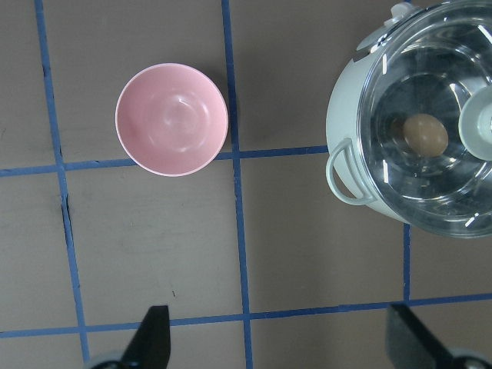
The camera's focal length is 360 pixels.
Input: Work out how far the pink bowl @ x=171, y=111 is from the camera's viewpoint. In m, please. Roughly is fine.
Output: Approximately 0.47 m.
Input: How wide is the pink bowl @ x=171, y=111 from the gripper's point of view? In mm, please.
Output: Approximately 133 mm.
